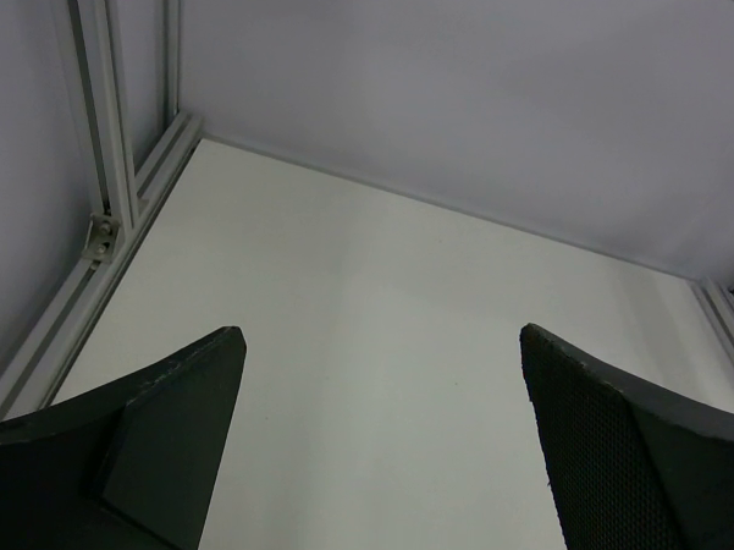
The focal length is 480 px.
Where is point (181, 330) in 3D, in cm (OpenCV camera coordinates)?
(-21.8, 6.5, 56.2)

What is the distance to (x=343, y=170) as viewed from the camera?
86.9cm

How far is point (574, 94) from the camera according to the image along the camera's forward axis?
740 millimetres

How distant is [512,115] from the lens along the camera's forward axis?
0.77 m

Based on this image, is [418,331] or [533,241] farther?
[533,241]

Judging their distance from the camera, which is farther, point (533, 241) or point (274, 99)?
point (533, 241)

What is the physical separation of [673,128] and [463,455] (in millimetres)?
634

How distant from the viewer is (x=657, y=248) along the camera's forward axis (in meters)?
0.95

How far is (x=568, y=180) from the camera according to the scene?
854 mm

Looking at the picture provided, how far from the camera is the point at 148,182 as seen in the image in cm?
68.8

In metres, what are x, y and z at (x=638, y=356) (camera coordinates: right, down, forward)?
(0.443, 0.133, 0.765)

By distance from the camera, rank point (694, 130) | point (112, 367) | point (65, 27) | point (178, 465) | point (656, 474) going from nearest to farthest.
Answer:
point (656, 474) < point (178, 465) < point (65, 27) < point (112, 367) < point (694, 130)

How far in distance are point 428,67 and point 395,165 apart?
183 mm

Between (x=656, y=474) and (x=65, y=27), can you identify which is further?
(x=65, y=27)

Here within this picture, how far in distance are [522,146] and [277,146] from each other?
42.6 cm

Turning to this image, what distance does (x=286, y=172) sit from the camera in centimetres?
81.2

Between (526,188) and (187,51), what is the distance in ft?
2.03

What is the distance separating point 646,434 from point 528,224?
35.50 inches

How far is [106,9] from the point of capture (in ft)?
1.37

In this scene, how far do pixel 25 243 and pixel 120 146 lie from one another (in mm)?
135

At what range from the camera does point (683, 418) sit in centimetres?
7.5

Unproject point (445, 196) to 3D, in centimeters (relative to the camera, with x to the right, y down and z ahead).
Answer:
(14.7, -14.8, 89.7)

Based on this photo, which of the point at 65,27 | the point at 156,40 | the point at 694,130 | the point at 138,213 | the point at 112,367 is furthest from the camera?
the point at 694,130
